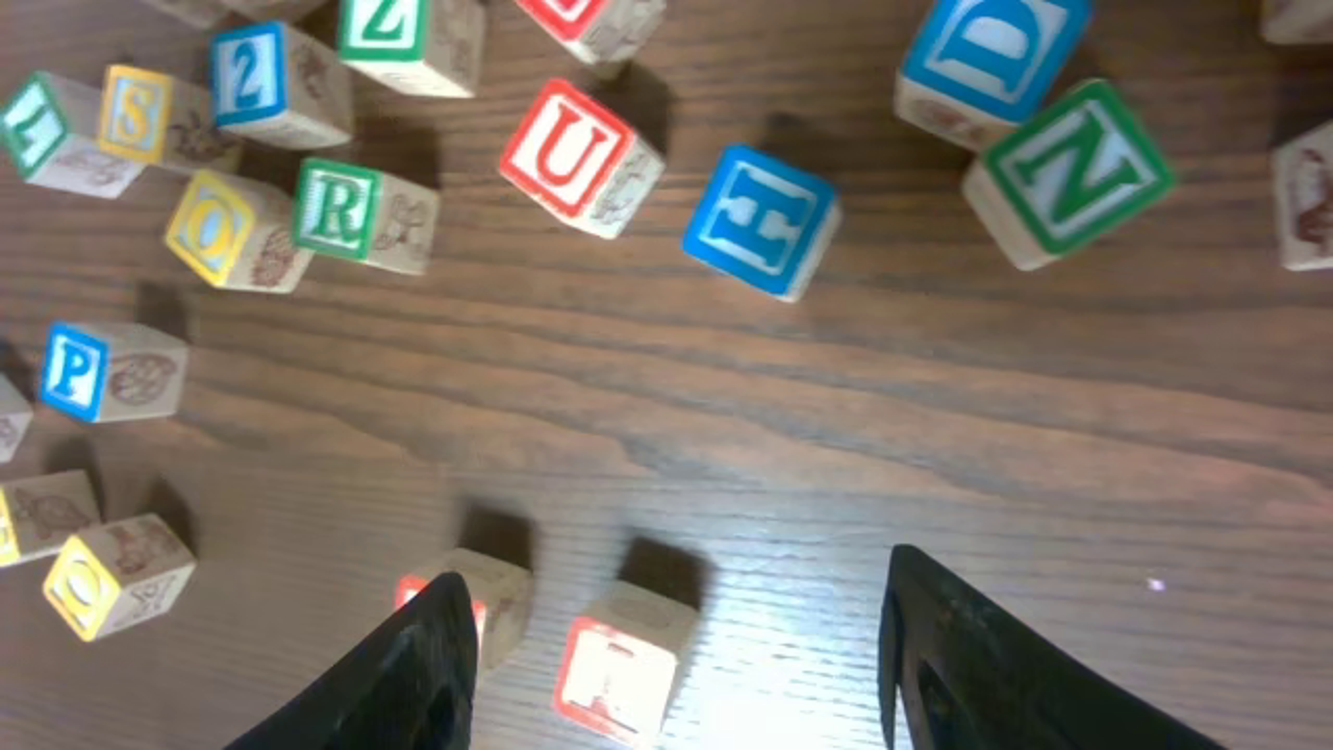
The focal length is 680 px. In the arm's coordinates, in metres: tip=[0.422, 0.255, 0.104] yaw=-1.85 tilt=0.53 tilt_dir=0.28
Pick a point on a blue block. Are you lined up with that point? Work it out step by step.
Blue block: pixel (76, 351)
Where the gripper would land: (770, 495)
Offset right in the picture ≈ -0.243 m
Offset up in the picture ≈ 0.043 m
Picture right, in the arm's axes = (cos(yaw), sin(yaw)) = (cos(-1.85), sin(-1.85)) = (-0.276, -0.961)
Picture up, in the arm's axes = (-sin(yaw), cos(yaw)) = (0.961, -0.276)
Move = offset right × picture right + offset up × picture up = -0.243 × (-0.276, -0.961) + 0.043 × (0.961, -0.276) = (0.108, 0.222) m
New position = tip + move = (0.422, 0.255) + (0.108, 0.222) = (0.530, 0.477) m
Distance to move = √(0.108² + 0.222²) = 0.247 m
Lined up (within 0.02 m)? 0.247 ≥ 0.02, so no
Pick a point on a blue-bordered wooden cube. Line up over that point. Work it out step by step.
Blue-bordered wooden cube: pixel (280, 73)
Where the gripper would land: (770, 495)
Offset right in the picture ≈ -0.147 m
Offset up in the picture ≈ 0.128 m
Picture right, in the arm's axes = (cos(yaw), sin(yaw)) = (cos(-1.85), sin(-1.85)) = (-0.276, -0.961)
Picture up, in the arm's axes = (-sin(yaw), cos(yaw)) = (0.961, -0.276)
Move = offset right × picture right + offset up × picture up = -0.147 × (-0.276, -0.961) + 0.128 × (0.961, -0.276) = (0.164, 0.106) m
New position = tip + move = (0.422, 0.255) + (0.164, 0.106) = (0.586, 0.361) m
Distance to move = √(0.164² + 0.106²) = 0.195 m
Lined up before the move (within 0.02 m)? 0.195 ≥ 0.02, so no
